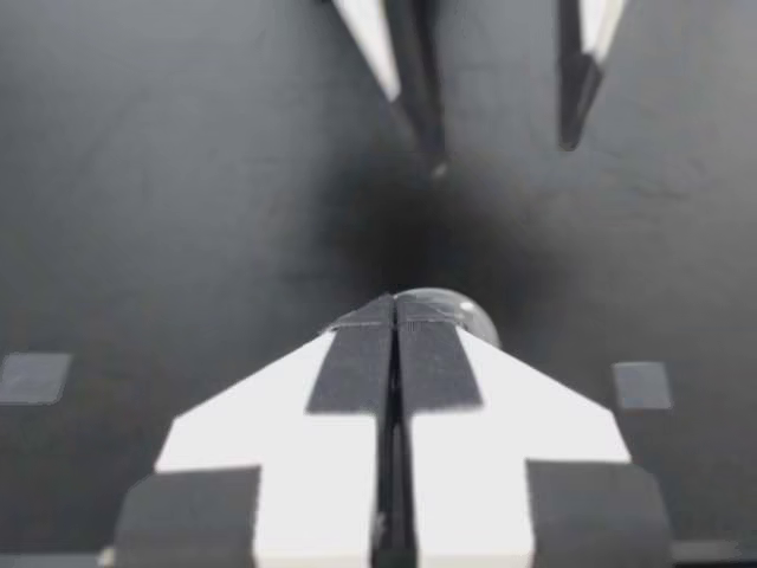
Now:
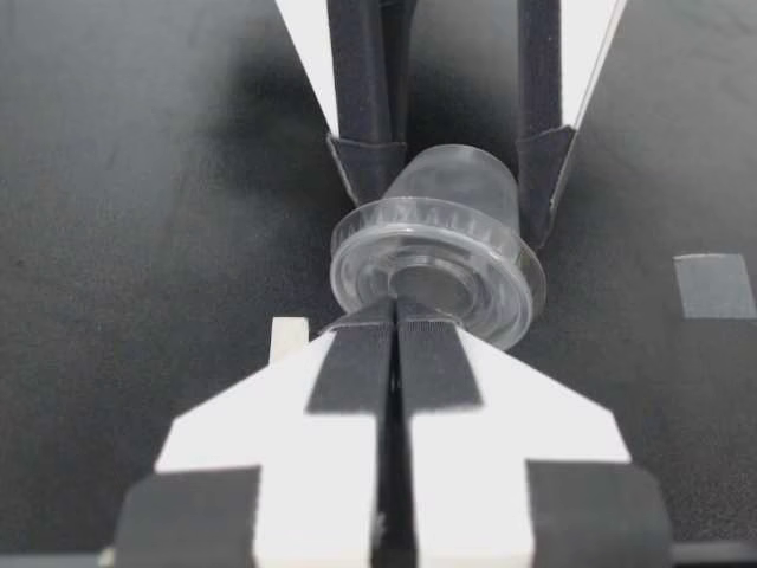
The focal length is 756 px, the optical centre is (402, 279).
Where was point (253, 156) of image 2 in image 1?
[319, 294]
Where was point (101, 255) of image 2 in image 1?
[217, 365]
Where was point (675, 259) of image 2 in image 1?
[614, 366]
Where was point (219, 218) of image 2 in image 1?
[297, 339]
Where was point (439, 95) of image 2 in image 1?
[448, 248]
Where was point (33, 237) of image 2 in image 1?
[171, 352]
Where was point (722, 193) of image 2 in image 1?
[649, 318]
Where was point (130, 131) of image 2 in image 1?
[234, 277]
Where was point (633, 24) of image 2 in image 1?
[587, 193]
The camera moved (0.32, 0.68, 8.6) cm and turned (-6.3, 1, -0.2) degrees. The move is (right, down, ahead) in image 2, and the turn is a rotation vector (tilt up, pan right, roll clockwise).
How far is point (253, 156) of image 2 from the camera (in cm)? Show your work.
In image 1: (319, 294)
Lens distortion: small
Corrected for the turn = (319, 294) rotated by (6.3, -1, 0.2) degrees = (305, 210)
Shift in y = 210 − 156 = 54 px
Pixels from centre = 210 − 279 = -69 px
Depth = (focal length × move down − pixels from centre × move ahead) ÷ shift = (756 × 0.68 − (-69) × 8.6) ÷ 54 = (514.08 − (-593.4)) ÷ 54 = 1107.48 ÷ 54 = 20.5 cm
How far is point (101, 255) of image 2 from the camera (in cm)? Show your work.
In image 1: (217, 365)
Lens distortion: small
Corrected for the turn = (217, 365) rotated by (6.3, -1, 0.2) degrees = (204, 281)
Shift in x = 204 − 101 = 103 px
Pixels from centre = 204 − 402 = -198 px
Depth = (focal length × move right − pixels from centre × move ahead) ÷ shift = (756 × 0.32 − (-198) × 8.6) ÷ 103 = (241.92 − (-1702.8)) ÷ 103 = 1944.72 ÷ 103 = 18.9 cm
